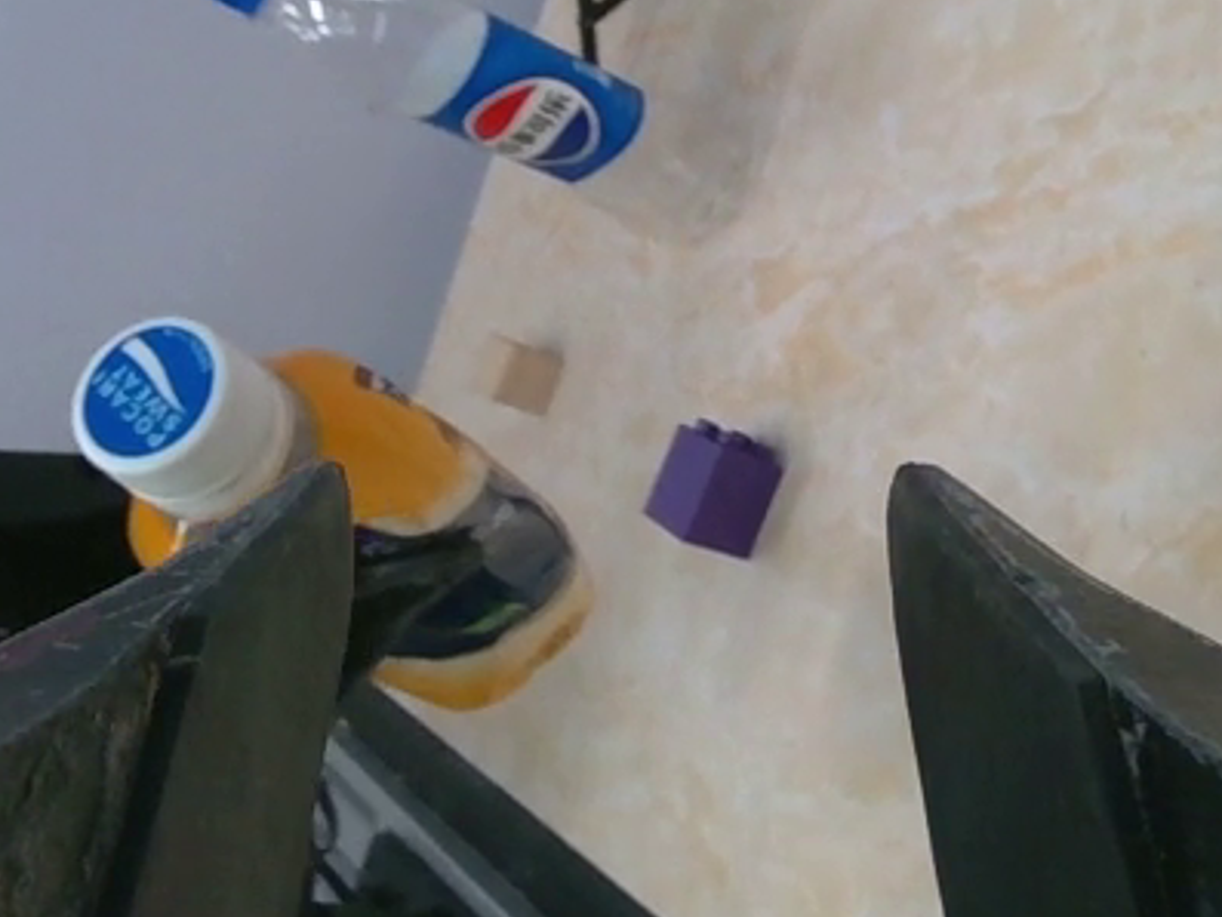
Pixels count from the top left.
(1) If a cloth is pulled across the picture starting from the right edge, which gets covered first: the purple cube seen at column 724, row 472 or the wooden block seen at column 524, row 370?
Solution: the purple cube
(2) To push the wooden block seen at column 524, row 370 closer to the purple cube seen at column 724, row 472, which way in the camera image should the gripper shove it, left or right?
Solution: right
